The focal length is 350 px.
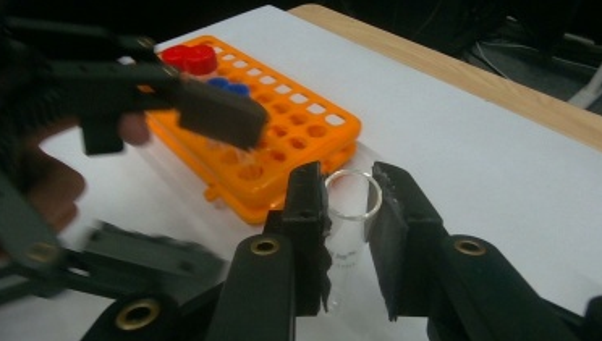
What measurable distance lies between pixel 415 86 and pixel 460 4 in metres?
1.27

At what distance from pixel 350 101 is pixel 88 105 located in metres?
0.29

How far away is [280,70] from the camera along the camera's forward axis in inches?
17.74

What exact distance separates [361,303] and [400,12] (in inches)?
59.13

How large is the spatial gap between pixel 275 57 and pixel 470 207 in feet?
1.03

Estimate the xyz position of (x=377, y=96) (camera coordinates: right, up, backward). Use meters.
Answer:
(0.089, 0.086, -0.403)

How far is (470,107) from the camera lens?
381mm

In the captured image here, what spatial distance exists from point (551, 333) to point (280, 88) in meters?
0.34

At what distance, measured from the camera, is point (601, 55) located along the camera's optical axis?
64.11 inches

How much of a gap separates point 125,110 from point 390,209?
0.13m

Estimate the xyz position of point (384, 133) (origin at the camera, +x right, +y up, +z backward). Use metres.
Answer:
(0.085, 0.038, -0.357)

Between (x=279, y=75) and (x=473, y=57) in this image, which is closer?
(x=279, y=75)

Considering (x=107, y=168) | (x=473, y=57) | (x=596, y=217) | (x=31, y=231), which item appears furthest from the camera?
(x=473, y=57)

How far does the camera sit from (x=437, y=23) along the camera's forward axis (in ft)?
4.81

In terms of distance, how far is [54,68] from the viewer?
14.0 centimetres

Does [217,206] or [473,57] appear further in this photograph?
[473,57]

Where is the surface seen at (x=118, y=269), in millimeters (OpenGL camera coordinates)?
(-51, -28, -100)

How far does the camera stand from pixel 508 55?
1668 millimetres

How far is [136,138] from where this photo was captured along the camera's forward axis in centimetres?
16.0

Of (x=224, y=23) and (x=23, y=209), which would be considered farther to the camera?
(x=224, y=23)

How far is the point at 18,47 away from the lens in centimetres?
14.1

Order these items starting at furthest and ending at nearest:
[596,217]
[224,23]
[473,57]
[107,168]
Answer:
[473,57], [224,23], [107,168], [596,217]

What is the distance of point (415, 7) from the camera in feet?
4.70
